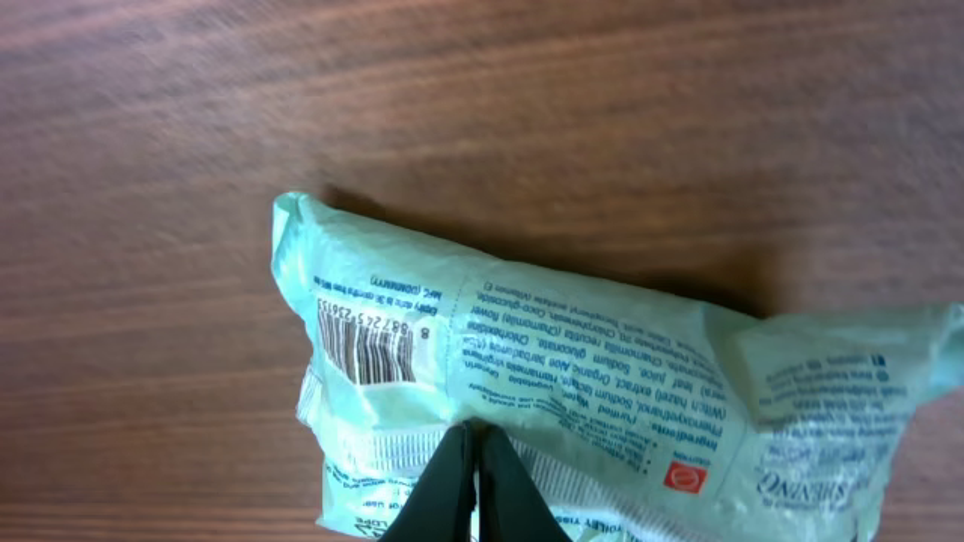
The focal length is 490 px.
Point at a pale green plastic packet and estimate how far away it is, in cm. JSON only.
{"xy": [604, 375], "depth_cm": 8.8}
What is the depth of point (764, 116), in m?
0.092
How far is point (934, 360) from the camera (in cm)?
8.3
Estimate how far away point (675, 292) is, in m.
0.105
